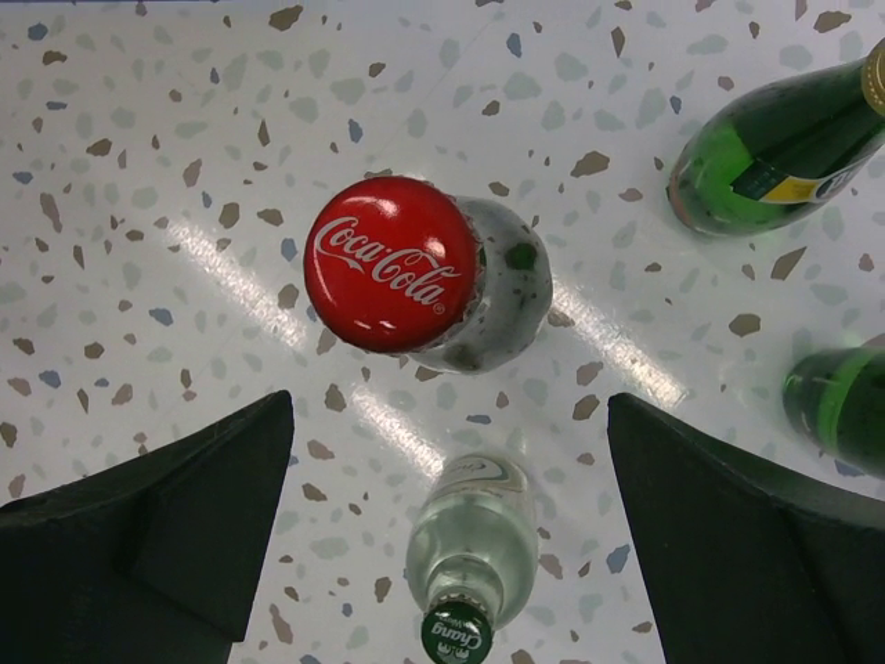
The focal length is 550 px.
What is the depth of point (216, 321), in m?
0.384
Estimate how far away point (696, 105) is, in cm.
33.8
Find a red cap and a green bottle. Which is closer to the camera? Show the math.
Red cap: at (392, 263), depth: about 7.9 cm
Green bottle: at (788, 144), depth: about 21.4 cm
Comparison: 7.9 < 21.4
Closer: red cap
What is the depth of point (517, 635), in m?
0.370
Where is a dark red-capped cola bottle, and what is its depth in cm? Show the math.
Location: (422, 273)
Edge pixels: (406, 351), (450, 197)
Size in the image = sqrt((450 - 406)^2 + (351 - 197)^2) = 160 px
Real size: about 2.4 cm
Distance from the camera = focal length * real size / size in the image = 550 * 2.4 / 160 = 8.2 cm
